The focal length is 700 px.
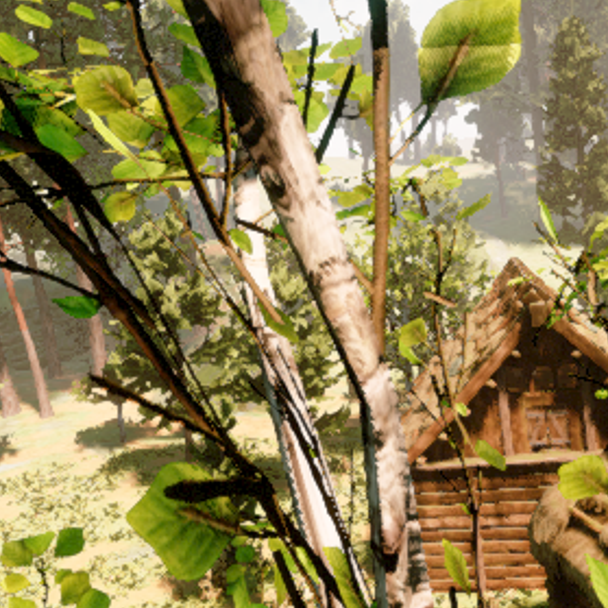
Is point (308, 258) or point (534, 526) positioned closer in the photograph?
point (308, 258)

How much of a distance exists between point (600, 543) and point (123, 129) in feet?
38.6

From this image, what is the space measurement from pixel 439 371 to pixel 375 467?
2356 centimetres

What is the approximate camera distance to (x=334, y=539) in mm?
2104

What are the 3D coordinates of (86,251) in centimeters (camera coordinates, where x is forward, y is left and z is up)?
(103, 32, 7)

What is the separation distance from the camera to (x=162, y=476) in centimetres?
110

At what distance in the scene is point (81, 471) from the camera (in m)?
34.2

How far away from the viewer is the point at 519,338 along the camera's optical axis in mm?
17291

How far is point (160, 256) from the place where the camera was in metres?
30.4

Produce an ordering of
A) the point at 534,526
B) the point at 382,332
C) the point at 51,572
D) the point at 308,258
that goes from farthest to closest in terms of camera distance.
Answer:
the point at 51,572 > the point at 534,526 > the point at 382,332 > the point at 308,258

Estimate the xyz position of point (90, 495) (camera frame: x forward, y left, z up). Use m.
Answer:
(29.41, 9.08, -8.28)

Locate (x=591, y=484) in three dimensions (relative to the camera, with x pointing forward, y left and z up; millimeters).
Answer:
(2471, -1051, -668)

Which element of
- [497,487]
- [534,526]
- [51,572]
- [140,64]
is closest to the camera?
[534,526]

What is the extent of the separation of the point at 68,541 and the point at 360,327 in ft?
15.6

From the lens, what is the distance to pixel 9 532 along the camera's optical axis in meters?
27.0

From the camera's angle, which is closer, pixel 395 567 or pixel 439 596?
pixel 395 567

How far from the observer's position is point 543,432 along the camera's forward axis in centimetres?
1799

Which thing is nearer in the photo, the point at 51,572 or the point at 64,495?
the point at 51,572

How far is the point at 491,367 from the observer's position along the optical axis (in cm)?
1753

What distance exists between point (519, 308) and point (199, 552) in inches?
696

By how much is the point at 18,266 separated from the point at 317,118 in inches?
140

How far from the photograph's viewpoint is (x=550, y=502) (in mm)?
13786

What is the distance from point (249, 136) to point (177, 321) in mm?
28589
